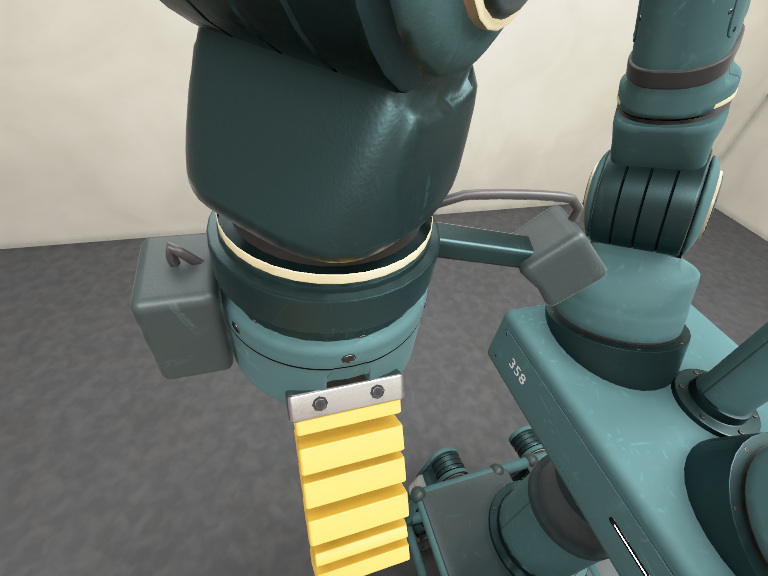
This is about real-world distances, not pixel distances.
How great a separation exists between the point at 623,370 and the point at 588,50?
7.311ft

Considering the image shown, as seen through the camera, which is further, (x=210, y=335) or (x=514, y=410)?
(x=514, y=410)

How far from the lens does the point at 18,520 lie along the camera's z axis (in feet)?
3.651

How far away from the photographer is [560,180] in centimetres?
263.7

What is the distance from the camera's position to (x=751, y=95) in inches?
103.29

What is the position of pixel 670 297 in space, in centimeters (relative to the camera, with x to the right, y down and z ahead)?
(30.6, 1.0, 42.3)

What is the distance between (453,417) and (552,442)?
1.075 meters

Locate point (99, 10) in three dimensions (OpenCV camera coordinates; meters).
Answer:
(-1.006, -0.981, 1.398)

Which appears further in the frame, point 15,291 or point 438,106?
point 15,291

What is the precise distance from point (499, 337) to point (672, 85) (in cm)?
33.8

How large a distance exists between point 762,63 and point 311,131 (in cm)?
363.1

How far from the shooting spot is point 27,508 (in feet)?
3.726

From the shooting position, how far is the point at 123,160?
5.759ft

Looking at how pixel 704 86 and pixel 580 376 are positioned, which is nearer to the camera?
pixel 704 86

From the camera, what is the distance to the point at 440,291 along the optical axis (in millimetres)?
2001

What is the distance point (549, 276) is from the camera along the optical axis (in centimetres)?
13.7

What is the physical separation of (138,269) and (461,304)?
1894 millimetres

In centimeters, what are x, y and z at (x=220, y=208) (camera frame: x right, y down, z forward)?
(-3.9, -1.9, 9.4)

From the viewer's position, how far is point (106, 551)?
1085mm

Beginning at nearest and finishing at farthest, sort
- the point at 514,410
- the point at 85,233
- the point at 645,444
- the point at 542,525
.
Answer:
the point at 645,444
the point at 542,525
the point at 514,410
the point at 85,233

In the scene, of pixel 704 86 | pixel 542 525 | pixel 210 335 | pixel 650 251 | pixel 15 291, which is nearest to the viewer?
pixel 210 335

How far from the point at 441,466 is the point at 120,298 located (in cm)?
156.2

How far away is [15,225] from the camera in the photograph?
180.8 centimetres
